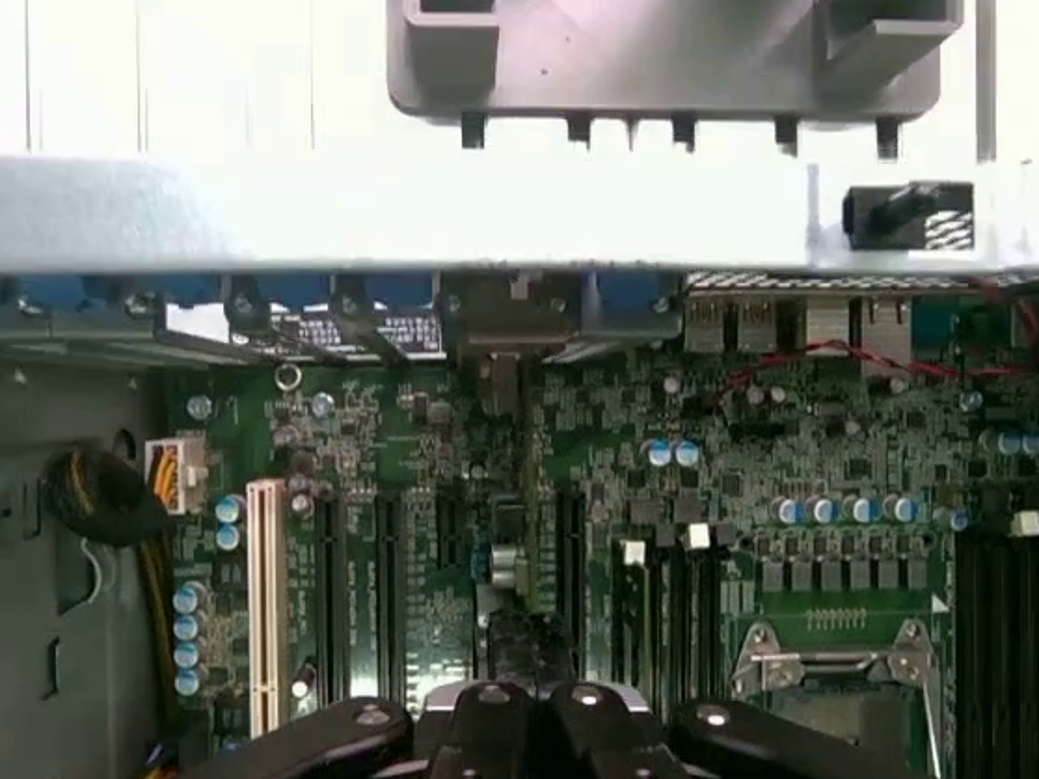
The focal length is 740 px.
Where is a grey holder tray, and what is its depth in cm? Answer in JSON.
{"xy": [812, 38], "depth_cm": 27.2}
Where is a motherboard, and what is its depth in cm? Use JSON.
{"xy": [742, 519], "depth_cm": 25.6}
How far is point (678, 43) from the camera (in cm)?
26.9
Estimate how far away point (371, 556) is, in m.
0.25
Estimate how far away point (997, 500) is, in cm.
25.8
